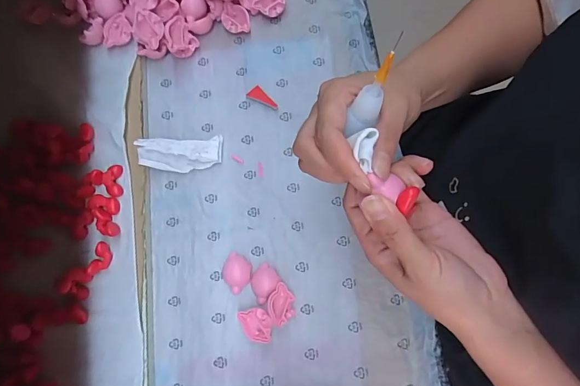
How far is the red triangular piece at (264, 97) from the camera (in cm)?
38.6
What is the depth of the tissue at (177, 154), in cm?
37.6
